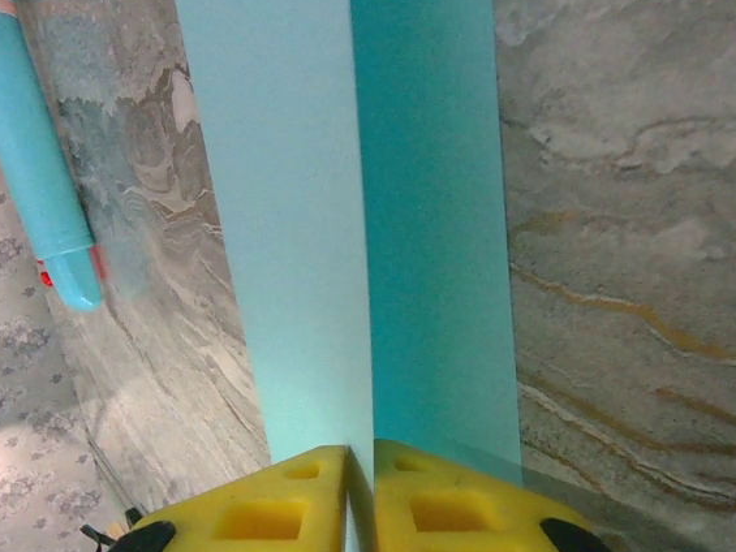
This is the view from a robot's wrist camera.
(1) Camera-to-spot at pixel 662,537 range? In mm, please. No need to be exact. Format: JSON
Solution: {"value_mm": 73}
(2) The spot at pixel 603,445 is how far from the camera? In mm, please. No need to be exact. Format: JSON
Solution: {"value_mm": 76}
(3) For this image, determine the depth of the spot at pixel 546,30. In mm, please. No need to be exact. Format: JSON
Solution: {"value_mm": 65}
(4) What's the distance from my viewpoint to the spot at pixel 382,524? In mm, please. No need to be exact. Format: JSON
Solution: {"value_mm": 65}
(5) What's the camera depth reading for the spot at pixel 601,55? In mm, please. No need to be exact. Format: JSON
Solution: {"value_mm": 61}
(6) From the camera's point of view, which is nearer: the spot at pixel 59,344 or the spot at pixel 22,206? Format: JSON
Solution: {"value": "spot at pixel 22,206"}
